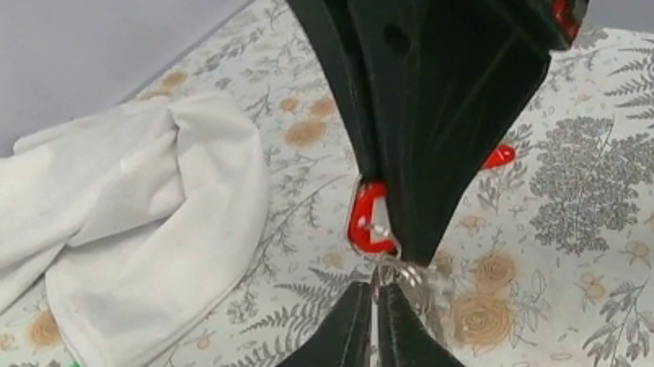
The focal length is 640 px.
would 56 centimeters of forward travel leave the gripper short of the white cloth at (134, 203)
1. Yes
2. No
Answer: 2.
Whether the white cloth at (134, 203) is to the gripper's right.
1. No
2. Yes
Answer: 1.
